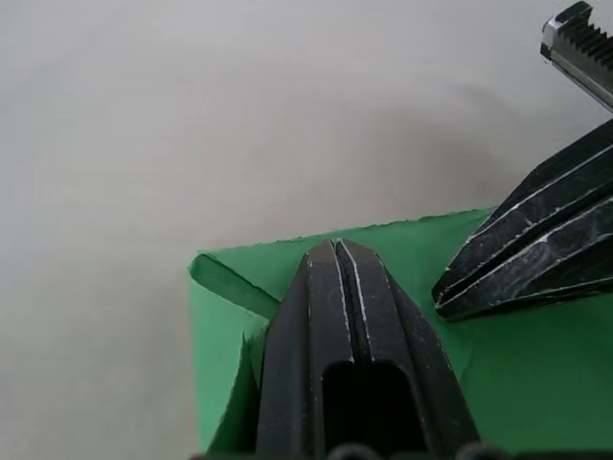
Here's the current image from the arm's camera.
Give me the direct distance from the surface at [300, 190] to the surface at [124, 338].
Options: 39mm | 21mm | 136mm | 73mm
73mm
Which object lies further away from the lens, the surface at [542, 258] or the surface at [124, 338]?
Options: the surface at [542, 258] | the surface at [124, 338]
the surface at [124, 338]
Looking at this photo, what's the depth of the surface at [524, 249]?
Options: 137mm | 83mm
83mm
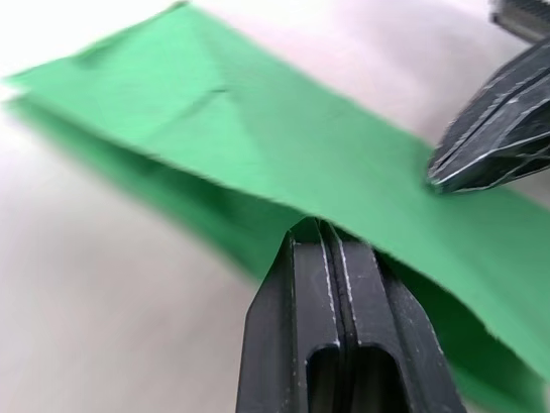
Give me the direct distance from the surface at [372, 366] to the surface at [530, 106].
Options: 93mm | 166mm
93mm
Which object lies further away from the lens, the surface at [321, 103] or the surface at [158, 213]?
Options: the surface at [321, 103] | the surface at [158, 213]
the surface at [321, 103]
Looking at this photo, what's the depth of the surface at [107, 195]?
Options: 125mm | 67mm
125mm
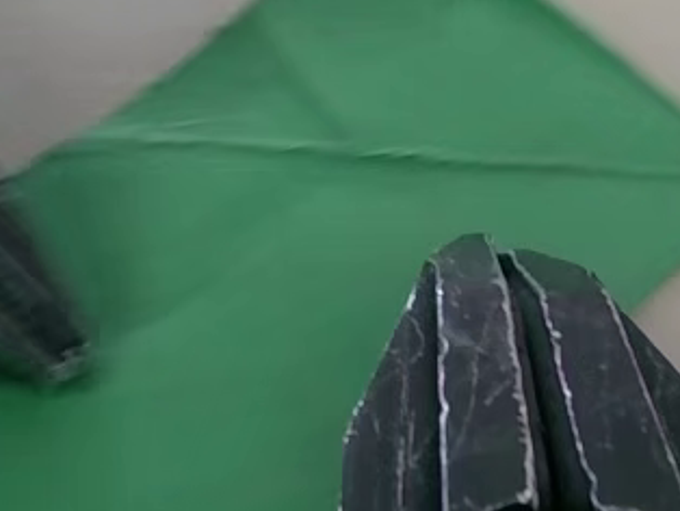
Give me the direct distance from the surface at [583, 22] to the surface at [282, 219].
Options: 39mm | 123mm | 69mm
69mm
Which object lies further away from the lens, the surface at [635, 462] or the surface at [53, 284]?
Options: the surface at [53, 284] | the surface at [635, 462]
the surface at [53, 284]
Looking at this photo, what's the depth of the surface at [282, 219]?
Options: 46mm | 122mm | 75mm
122mm
